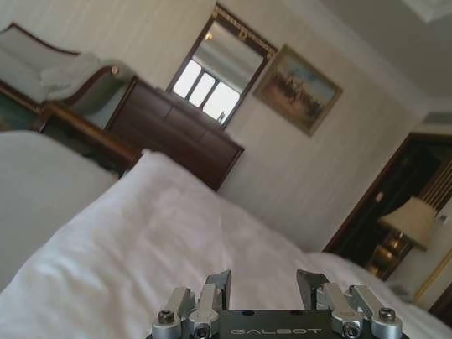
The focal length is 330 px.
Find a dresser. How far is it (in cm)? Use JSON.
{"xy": [152, 119], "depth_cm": 288.3}
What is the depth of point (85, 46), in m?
3.080
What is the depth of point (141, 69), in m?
3.194
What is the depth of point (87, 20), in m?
3.027
